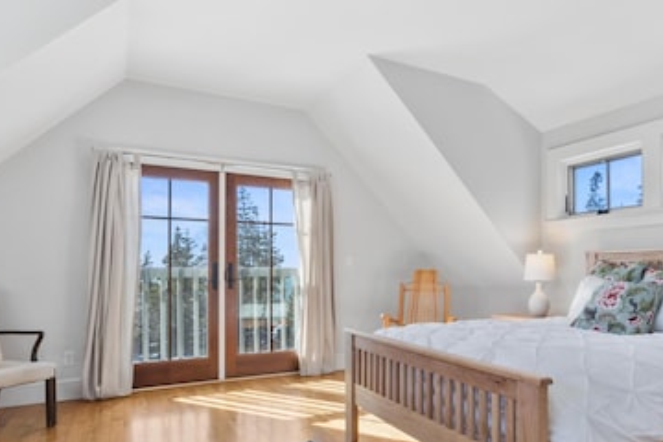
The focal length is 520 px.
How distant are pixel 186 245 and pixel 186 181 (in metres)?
0.58

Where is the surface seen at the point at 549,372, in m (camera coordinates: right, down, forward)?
(0.82, 0.57, 1.82)

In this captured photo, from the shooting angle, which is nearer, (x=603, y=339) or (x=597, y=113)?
(x=603, y=339)

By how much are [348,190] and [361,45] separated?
1.94 m

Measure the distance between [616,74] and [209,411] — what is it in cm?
393

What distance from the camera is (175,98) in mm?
4940

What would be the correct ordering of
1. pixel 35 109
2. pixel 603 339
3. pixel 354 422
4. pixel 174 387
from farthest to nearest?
pixel 174 387
pixel 35 109
pixel 354 422
pixel 603 339

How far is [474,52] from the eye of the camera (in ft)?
12.5

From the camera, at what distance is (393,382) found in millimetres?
2642

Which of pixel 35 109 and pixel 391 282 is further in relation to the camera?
pixel 391 282

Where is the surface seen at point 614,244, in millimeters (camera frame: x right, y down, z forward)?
(2280, 184, 3872)

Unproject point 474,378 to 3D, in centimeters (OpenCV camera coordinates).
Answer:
(56, 62, 195)

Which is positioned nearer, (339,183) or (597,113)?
(597,113)

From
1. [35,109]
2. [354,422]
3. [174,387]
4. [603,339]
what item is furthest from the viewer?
[174,387]

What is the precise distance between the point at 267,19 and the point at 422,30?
1.01m

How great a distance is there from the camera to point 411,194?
16.5 feet

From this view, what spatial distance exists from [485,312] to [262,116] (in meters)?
2.99

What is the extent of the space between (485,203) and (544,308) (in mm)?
1047

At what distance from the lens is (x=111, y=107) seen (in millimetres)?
4746

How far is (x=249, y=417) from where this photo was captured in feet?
12.3

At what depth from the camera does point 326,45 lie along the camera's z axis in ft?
12.7

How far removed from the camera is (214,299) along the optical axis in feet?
16.4

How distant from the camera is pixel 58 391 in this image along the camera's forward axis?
4425 millimetres
